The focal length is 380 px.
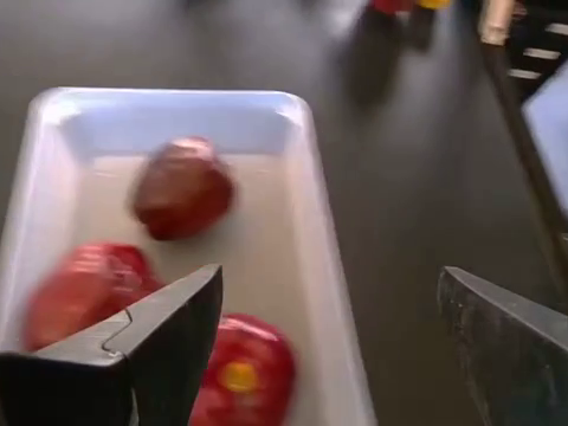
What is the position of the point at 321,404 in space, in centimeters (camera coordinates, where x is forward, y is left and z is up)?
(24.9, -2.4, -12.5)

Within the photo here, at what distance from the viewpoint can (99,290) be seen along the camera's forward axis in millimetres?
189

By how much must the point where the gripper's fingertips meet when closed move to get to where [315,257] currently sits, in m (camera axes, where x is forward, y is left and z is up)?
(0.180, -0.013, -0.013)

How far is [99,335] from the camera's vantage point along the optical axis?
2.58 inches

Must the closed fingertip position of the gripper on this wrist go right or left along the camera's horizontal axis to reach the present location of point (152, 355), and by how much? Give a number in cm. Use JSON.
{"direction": "left", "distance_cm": 3.5}

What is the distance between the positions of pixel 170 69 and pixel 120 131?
109mm

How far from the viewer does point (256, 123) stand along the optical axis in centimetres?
31.1

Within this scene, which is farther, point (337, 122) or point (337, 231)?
point (337, 122)

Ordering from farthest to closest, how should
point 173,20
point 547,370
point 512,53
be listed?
point 512,53 → point 173,20 → point 547,370

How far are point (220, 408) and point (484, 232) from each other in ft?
0.900

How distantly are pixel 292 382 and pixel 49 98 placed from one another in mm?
237

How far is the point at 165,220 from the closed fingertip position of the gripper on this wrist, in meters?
0.167

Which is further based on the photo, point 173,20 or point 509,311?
point 173,20

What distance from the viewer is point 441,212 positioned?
343 millimetres

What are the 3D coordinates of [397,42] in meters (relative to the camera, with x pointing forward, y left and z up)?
(0.448, -0.133, 0.201)

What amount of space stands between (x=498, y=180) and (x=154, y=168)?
1.055 ft

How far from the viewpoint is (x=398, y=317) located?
0.288 m

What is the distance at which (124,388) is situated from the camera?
0.061 metres

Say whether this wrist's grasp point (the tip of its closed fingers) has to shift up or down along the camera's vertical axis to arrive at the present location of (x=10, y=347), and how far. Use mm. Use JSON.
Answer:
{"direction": "down", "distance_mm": 44}

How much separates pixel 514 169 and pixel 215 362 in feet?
1.159

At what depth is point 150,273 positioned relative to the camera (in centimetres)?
22.2

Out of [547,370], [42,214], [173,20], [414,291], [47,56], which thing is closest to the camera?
[547,370]

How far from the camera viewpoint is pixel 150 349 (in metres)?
0.069

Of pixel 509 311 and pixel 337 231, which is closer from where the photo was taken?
pixel 509 311

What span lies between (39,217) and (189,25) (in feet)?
0.885

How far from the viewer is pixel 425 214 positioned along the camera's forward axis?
1.112ft

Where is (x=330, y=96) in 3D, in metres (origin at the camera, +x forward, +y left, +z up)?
(0.389, -0.047, 0.118)
